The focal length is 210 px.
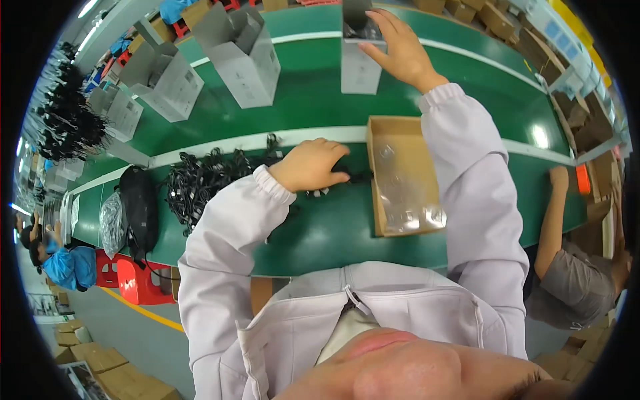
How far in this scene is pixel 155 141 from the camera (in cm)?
50.4

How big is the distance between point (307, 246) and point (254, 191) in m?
0.222

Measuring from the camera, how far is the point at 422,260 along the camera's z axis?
1.551 feet

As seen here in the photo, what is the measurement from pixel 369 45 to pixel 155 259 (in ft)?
2.383

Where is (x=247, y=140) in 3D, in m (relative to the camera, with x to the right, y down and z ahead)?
(-0.198, -0.160, 0.467)

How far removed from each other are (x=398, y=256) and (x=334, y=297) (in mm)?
310

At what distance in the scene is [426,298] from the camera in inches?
6.24

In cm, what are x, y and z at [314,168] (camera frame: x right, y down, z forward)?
(-1.7, -5.1, 28.8)

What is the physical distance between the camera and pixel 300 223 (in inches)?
16.98

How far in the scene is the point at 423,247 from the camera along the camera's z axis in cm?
46.8

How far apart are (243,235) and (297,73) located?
1.769 feet

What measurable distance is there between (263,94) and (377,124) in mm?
290

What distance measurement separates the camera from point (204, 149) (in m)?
0.468

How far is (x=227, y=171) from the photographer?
388 mm

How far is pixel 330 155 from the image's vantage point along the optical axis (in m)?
0.313

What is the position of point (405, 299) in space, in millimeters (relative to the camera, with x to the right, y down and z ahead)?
(75, 92, 170)

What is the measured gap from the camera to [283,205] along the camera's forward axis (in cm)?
26.6
